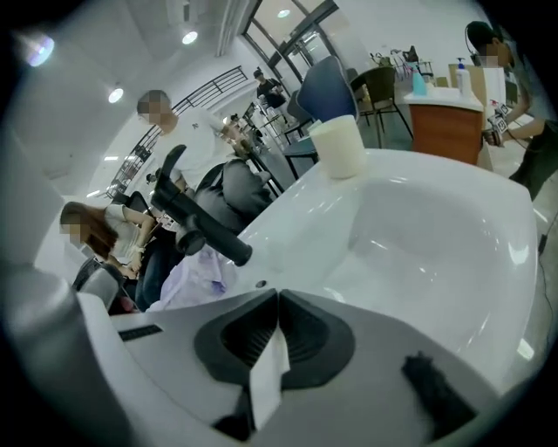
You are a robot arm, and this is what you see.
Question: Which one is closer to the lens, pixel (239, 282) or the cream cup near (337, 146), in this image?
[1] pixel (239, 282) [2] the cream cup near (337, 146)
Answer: 2

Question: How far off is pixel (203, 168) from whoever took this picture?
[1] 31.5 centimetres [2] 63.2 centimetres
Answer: 2

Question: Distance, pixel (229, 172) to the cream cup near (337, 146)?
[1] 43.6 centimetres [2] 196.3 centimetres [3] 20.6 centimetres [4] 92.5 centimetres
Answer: 1

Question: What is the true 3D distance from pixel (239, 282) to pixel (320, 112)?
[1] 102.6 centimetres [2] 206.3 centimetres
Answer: 1

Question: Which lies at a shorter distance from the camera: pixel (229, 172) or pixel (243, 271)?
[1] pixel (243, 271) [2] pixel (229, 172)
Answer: 1

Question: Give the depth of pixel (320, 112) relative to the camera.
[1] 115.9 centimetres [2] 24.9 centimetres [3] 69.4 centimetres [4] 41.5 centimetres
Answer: 3

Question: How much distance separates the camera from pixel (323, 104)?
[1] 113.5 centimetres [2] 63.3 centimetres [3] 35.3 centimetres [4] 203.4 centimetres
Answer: 2

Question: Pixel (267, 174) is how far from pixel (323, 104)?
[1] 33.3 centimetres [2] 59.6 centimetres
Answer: 2

